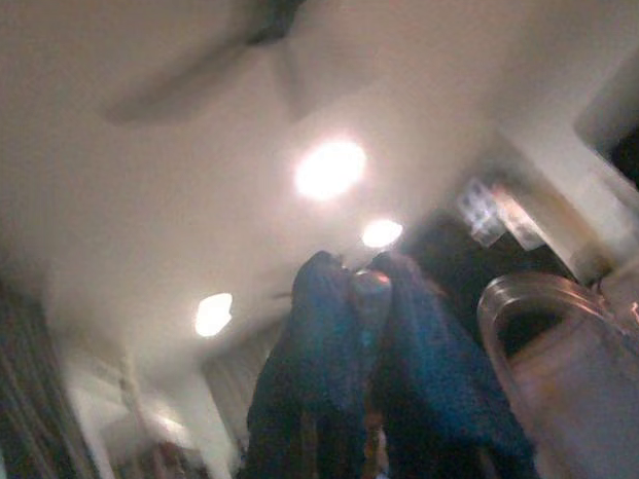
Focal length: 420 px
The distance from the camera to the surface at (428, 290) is 77mm.
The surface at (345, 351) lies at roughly 67mm from the camera.
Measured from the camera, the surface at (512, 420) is 60mm away.
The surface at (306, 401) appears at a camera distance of 61mm.
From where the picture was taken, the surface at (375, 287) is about 81mm away.
